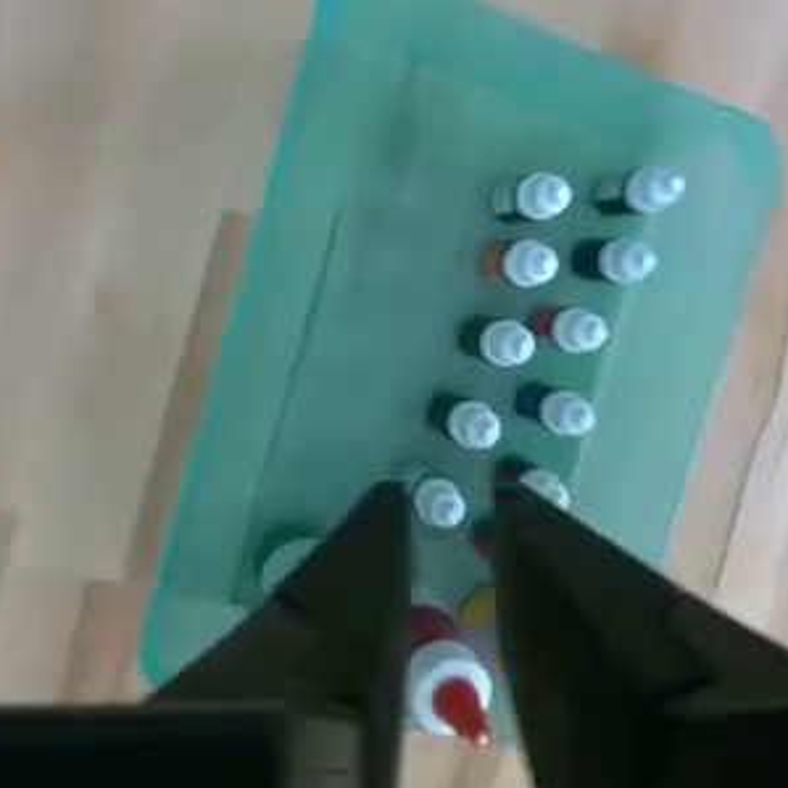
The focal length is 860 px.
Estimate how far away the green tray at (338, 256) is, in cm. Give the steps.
Physical span ~ 18.8 cm
Edges: (230, 311), (694, 443)
Apparent span = sqrt((694 - 230)**2 + (443 - 311)**2) = 482 px
Depth = focal length * physical span / apparent span = 860 * 18.8 / 482 = 33.5 cm
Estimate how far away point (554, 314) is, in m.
0.36
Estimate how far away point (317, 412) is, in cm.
35.7
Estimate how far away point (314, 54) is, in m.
0.34
